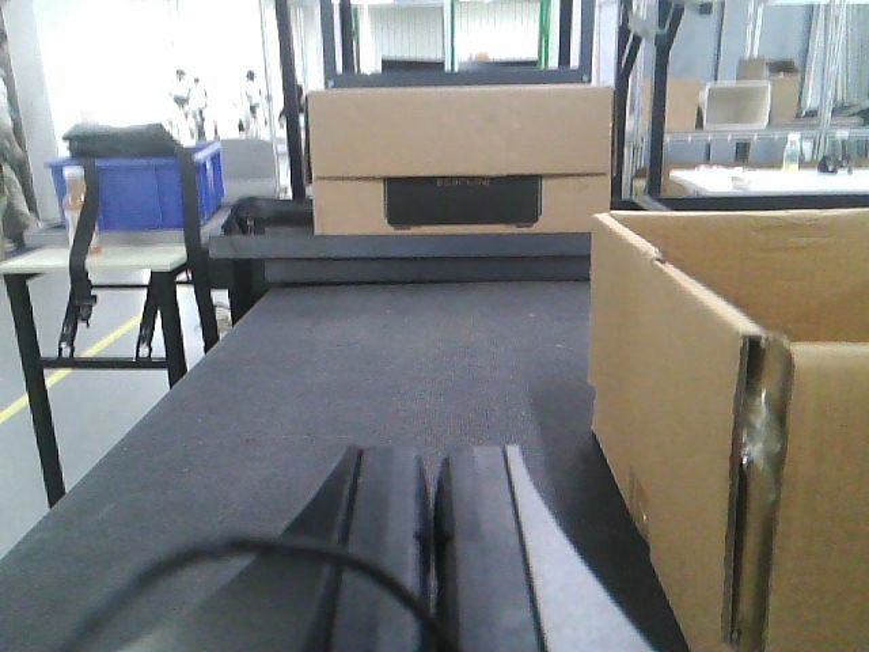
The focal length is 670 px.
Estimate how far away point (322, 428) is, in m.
0.608
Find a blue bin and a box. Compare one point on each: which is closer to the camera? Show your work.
Blue bin: at (140, 189), depth ≈ 146.7 cm
Box: at (444, 159), depth ≈ 99.8 cm
Compare the depths: 99.8 < 146.7
Closer to the camera: box
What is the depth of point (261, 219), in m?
1.426
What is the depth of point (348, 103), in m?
0.981
